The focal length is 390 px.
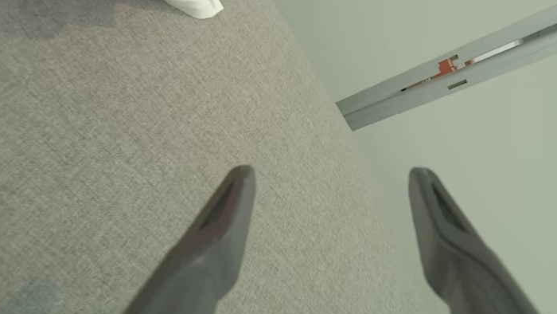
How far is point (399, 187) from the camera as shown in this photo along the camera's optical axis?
85.5 cm

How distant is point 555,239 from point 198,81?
92.9cm

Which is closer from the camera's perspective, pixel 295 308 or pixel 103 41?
pixel 103 41

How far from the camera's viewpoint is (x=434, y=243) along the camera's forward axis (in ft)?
0.261

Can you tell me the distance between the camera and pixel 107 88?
193 millimetres

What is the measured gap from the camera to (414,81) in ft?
2.367

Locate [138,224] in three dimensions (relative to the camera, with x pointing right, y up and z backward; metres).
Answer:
(-0.063, -0.030, -0.182)

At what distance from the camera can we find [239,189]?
9.7cm

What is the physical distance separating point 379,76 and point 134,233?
641 mm

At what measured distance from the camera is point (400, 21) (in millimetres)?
668

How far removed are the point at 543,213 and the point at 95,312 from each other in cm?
91.9

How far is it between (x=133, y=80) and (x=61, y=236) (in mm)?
86

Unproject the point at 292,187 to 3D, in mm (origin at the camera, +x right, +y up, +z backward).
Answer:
(11, -23, -290)

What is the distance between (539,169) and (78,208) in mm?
849

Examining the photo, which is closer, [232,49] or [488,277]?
[488,277]

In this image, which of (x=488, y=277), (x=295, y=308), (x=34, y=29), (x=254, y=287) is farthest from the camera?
(x=295, y=308)

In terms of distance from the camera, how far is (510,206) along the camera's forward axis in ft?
2.661

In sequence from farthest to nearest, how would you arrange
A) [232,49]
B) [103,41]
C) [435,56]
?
[435,56] > [232,49] > [103,41]

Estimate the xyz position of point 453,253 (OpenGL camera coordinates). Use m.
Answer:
(0.035, -0.019, -0.075)

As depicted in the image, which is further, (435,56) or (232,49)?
(435,56)

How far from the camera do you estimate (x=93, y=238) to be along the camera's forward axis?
165 mm

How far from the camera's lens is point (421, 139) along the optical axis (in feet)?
2.568

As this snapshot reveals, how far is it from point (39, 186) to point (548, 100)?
792 mm
